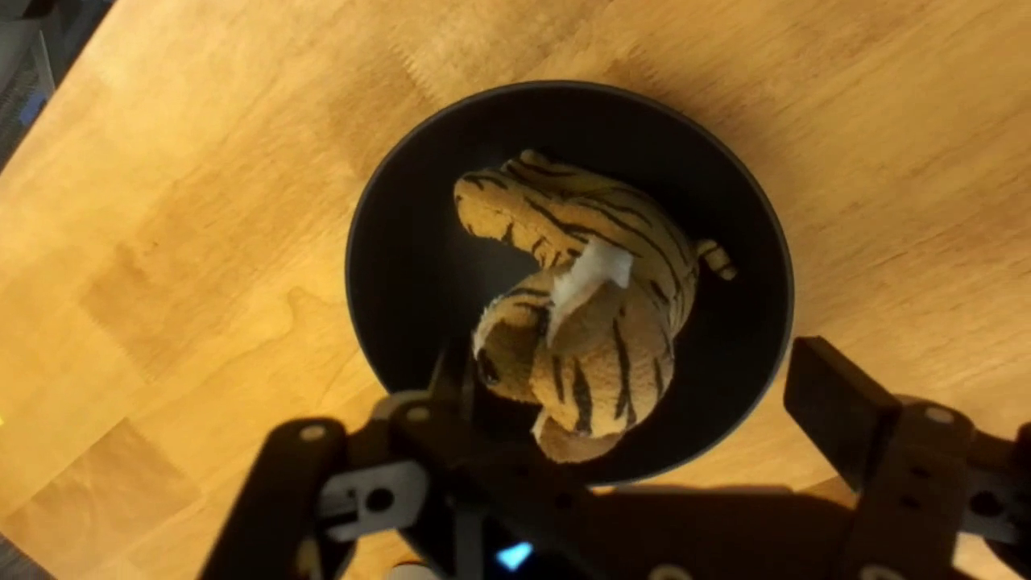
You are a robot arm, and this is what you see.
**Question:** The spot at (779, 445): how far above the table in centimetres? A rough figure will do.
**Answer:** 0

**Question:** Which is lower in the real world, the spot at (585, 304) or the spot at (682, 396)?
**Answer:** spot at (682, 396)

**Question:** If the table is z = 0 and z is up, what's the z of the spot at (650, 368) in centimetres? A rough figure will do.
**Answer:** 11

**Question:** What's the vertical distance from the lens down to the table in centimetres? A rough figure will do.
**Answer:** 27

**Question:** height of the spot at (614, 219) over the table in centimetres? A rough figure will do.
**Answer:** 6

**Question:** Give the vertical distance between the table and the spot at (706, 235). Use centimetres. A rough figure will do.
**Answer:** 3

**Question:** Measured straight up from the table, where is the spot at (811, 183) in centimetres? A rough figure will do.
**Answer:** 0

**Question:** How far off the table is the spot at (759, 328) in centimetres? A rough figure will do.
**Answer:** 6

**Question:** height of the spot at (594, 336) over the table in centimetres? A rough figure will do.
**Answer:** 12

